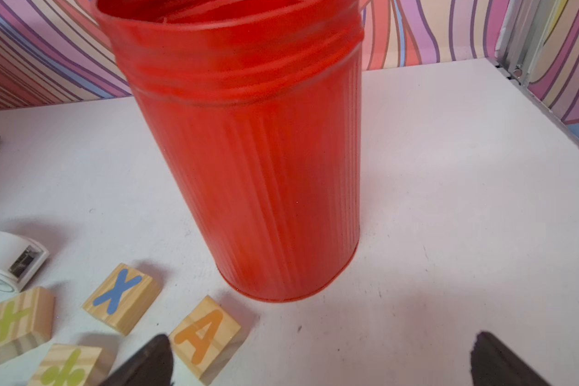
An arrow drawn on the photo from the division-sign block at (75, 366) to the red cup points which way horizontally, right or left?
right

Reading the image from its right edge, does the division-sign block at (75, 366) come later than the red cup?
yes

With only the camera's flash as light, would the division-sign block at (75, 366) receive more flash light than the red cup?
no

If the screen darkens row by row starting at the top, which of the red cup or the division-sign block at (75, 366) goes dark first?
the red cup

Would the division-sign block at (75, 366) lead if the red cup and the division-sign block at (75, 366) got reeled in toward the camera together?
no

